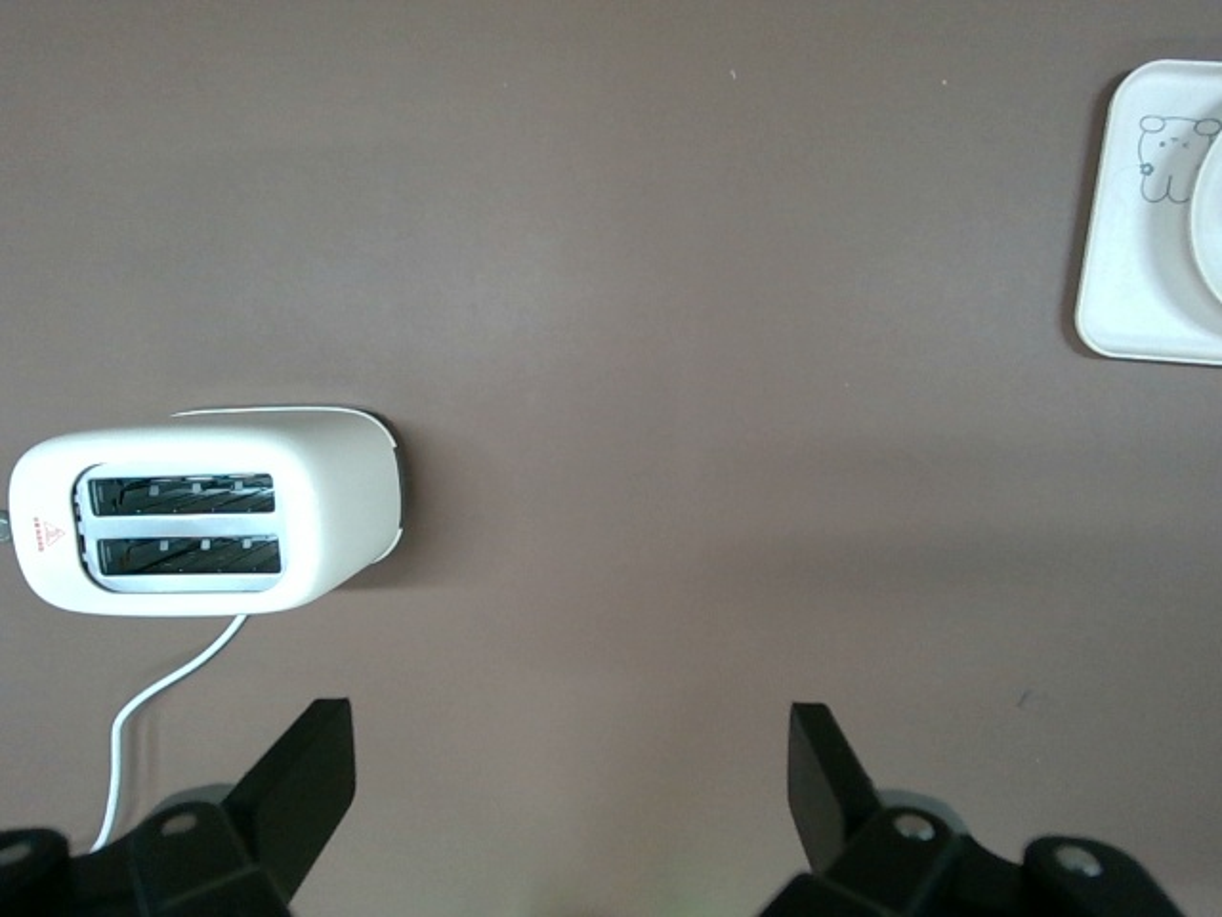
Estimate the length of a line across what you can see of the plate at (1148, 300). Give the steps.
Physical size ≈ 22.2 cm
Edges: (1149, 63), (1149, 358)
Size in the image = 358 - 63 = 295 px
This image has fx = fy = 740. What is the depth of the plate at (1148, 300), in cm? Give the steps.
Depth = focal length * physical size / size in the image = 740 * 22.2 / 295 = 55.7 cm
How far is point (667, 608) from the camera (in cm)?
64.3
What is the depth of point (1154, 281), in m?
0.580
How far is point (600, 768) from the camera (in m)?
0.668
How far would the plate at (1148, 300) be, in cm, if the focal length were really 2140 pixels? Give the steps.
Depth = focal length * physical size / size in the image = 2140 * 22.2 / 295 = 161.0 cm
